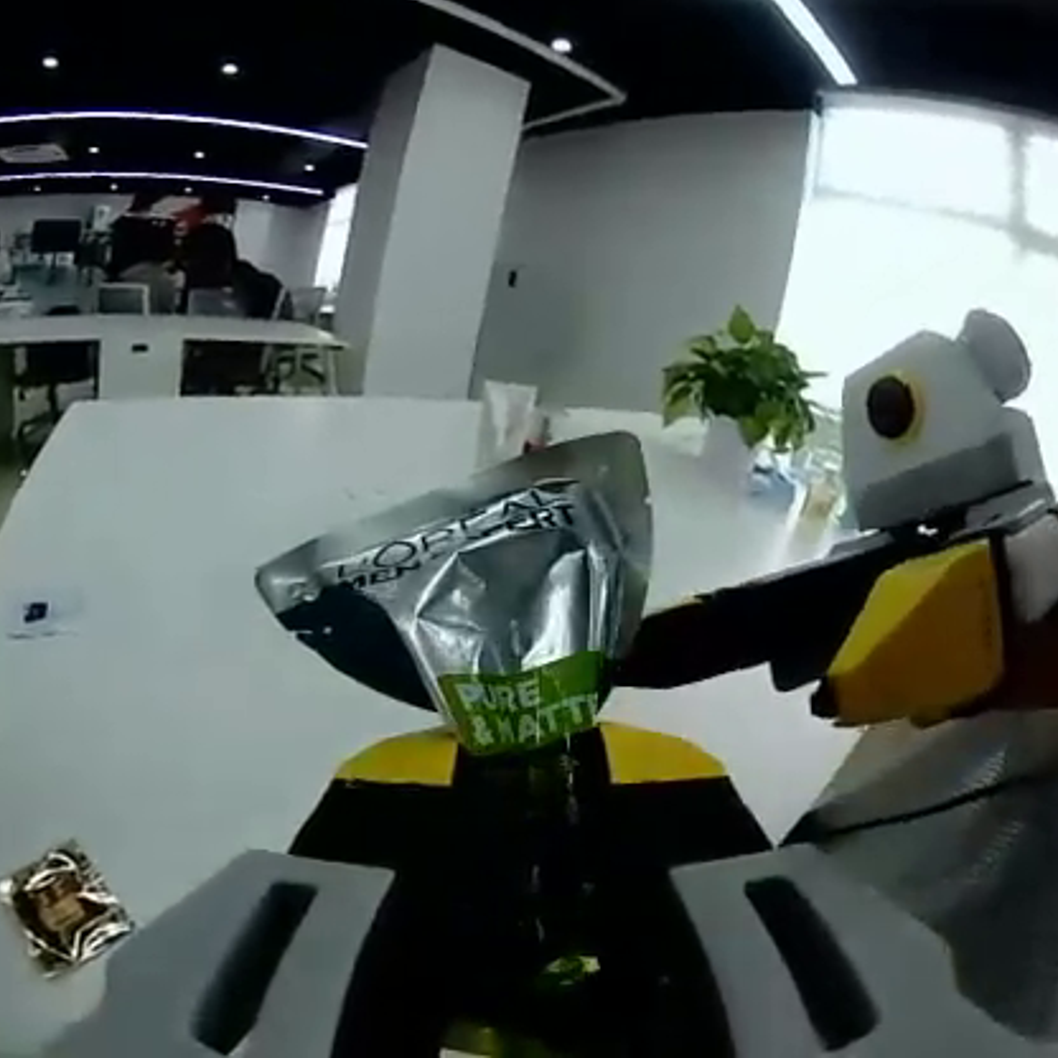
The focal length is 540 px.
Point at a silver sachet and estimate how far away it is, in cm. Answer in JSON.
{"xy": [494, 576], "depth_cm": 10.6}
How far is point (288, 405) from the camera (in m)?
1.014
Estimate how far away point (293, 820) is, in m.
0.219
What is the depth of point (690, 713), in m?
0.368
